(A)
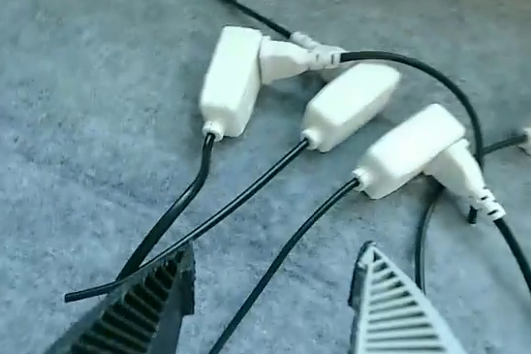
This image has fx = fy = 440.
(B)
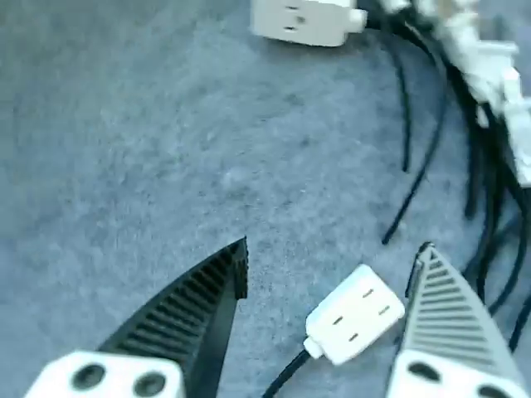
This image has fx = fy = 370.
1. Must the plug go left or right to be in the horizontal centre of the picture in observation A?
left
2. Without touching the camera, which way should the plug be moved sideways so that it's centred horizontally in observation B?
left
